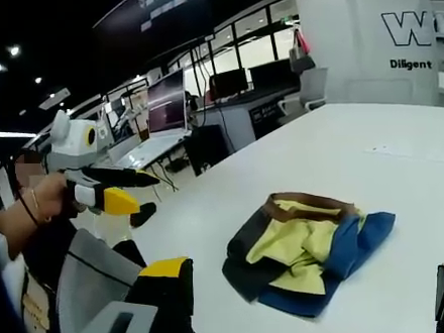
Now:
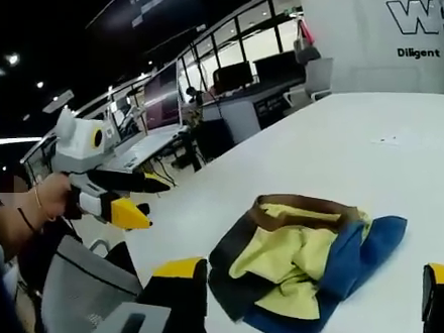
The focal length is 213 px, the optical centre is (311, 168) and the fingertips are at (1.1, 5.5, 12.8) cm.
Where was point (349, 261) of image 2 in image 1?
[348, 246]
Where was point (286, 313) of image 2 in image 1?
[298, 289]
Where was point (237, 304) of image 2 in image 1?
[251, 286]
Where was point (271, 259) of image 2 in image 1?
[284, 245]
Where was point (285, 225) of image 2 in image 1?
[294, 218]
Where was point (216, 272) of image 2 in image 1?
[231, 260]
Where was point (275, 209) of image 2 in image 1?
[286, 204]
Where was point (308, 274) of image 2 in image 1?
[315, 258]
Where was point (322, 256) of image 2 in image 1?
[327, 242]
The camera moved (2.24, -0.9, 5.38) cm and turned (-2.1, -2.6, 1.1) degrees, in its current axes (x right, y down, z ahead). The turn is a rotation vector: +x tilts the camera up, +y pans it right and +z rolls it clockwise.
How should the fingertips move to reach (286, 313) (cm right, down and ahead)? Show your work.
In image 1: (298, 289)
Lens distortion: too large to triangulate
Estimated depth ~ 17.9 cm
Right of the camera ~ -2.5 cm
Down from the camera ~ 14.7 cm
From the fingertips = (right, down, depth) - fingertips = (-2.5, 14.7, 17.9) - (1.1, 5.5, 12.8) = (-3.6, 9.2, 5.1) cm
Would the fingertips close on that exact spot? no
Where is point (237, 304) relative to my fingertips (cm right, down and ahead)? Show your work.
In image 1: (251, 286)
Lens distortion: too large to triangulate
Estimated depth ~ 20.7 cm
Right of the camera ~ -8.8 cm
Down from the camera ~ 16.3 cm
From the fingertips = (right, down, depth) - fingertips = (-8.8, 16.3, 20.7) - (1.1, 5.5, 12.8) = (-9.9, 10.8, 7.9) cm
Would the fingertips close on that exact spot? no
